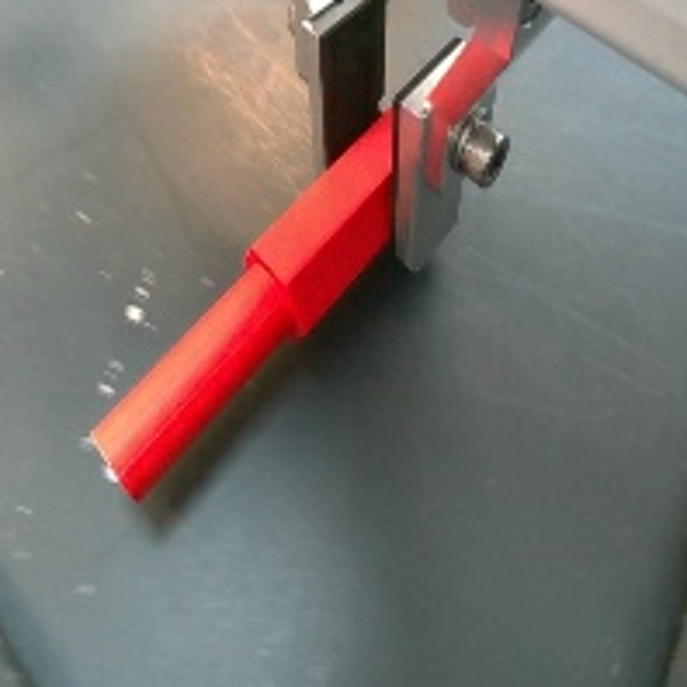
What's the range from the camera to the spot at 227,615 in cm? Round it.
approximately 12 centimetres
distance camera the spot at 320,126
Report lengths in cm. Round it.
approximately 14 centimetres
Depth reading at the dark floor @ 445,525 in cm? Round it.
approximately 13 centimetres
How much extra depth does the spot at 598,213 have over the spot at 400,393 in cm? Round it.
approximately 2 centimetres
What depth does the camera see the spot at 490,81 at in cm? Round it.
approximately 12 centimetres
Has the red peg @ 241,341 got more than 30 centimetres of space between it and the camera? Answer yes or no.
no
What distance separates the spot at 327,154 from the camera in cm? Round it.
approximately 15 centimetres
Guess how far the spot at 268,463 is from the lens. Report lengths in cm. Round it.
approximately 13 centimetres
